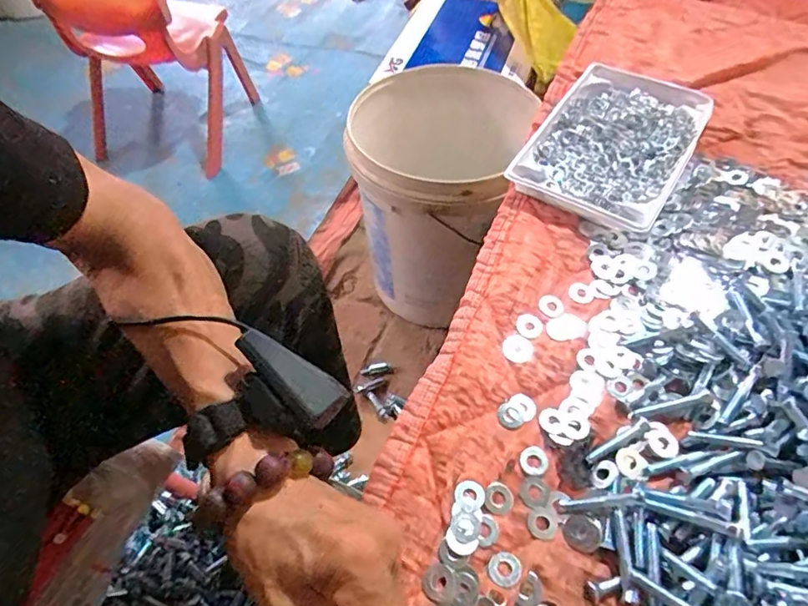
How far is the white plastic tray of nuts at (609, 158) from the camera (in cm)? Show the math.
Endpoints: (647, 76), (580, 217)
Real span ≈ 17.1 cm
Apparent span = √((647 − 580)² + (217 − 76)²) = 156 px
Focal length ≈ 530 px
Distance from the camera = focal length × real span ÷ apparent span = 530 × 17.1 ÷ 156 = 58.1 cm
